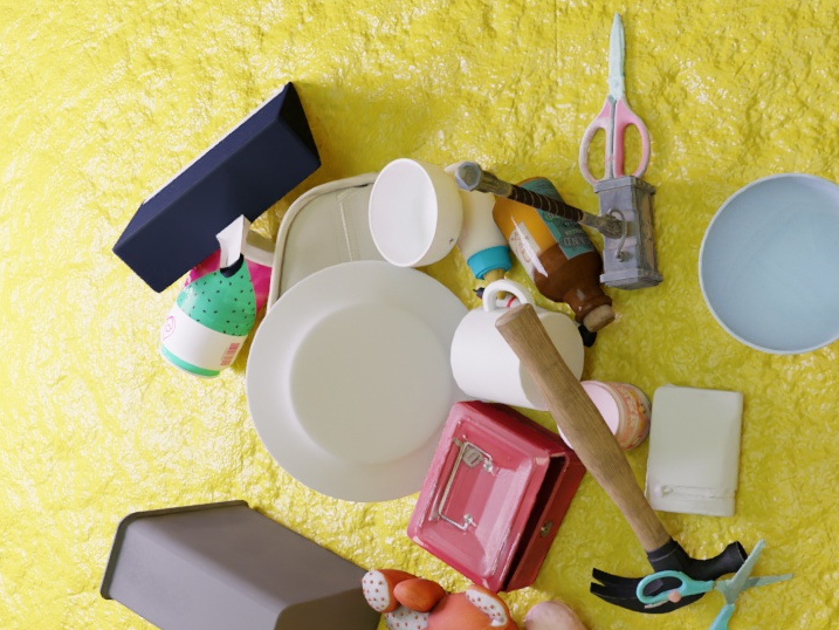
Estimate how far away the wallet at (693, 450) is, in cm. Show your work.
Opposite edges: (693, 387), (693, 514)
Actual size ~ 11.5 cm
Size in pixels = 514 - 387 = 127 px
Focal length ~ 1070 px
Depth = focal length * actual size / size in pixels = 1070 * 11.5 / 127 = 96.9 cm
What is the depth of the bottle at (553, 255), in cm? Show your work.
Opposite edges: (521, 182), (614, 319)
Actual size ~ 15.8 cm
Size in pixels = sqrt((614 - 521)**2 + (319 - 182)**2) = 166 px
Depth = focal length * actual size / size in pixels = 1070 * 15.8 / 166 = 101.8 cm
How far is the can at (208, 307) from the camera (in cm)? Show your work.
Opposite edges: (255, 232), (183, 371)
Actual size ~ 17.7 cm
Size in pixels = sqrt((255 - 183)**2 + (371 - 232)**2) = 157 px
Depth = focal length * actual size / size in pixels = 1070 * 17.7 / 157 = 120.6 cm
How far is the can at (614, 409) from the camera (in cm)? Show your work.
Opposite edges: (587, 380), (631, 449)
Actual size ~ 7.5 cm
Size in pixels = sqrt((631 - 587)**2 + (449 - 380)**2) = 82 px
Depth = focal length * actual size / size in pixels = 1070 * 7.5 / 82 = 97.9 cm
